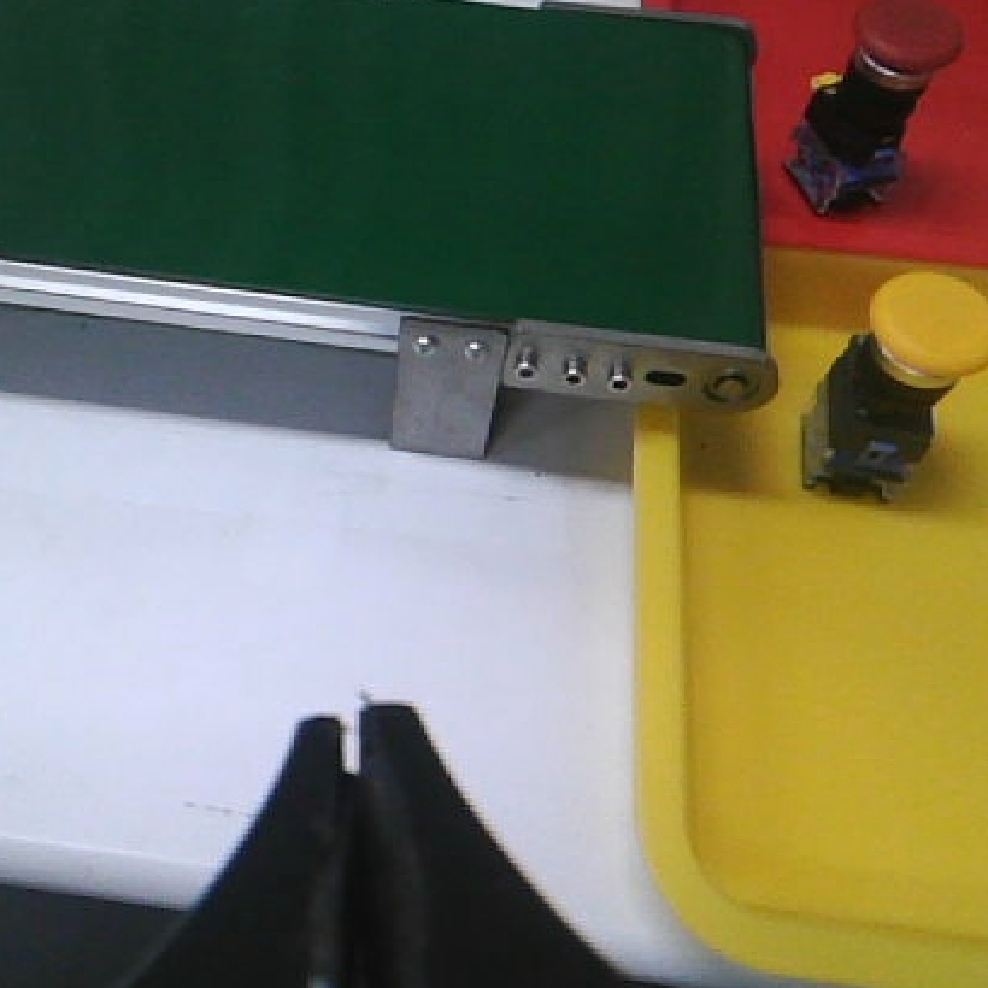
So how far away from us is the yellow tray at x=880, y=687 in this picture? [centimetres] Roughly is fine. Spell it out.
Answer:
thirty-six centimetres
How far off are the gripper fingertips from the yellow cap at x=936, y=326? [centimetres] Roughly is fine. Spell it out.
Answer:
twenty-nine centimetres
Please say if the yellow tray at x=880, y=687 is on the left or right of the tool.
Answer:
right
